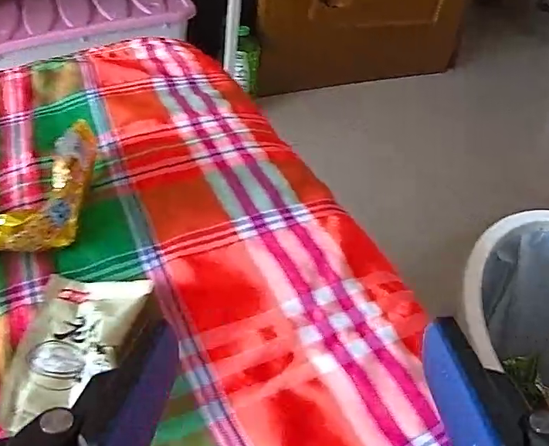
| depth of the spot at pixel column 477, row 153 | 1.28 meters. |
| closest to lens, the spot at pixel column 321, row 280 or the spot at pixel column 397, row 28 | The spot at pixel column 321, row 280. |
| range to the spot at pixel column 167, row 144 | 0.29 meters. |
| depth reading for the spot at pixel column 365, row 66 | 1.41 meters. |
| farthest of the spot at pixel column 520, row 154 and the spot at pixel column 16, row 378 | The spot at pixel column 520, row 154. |
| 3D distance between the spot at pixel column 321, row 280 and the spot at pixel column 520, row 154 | 1.33 meters. |
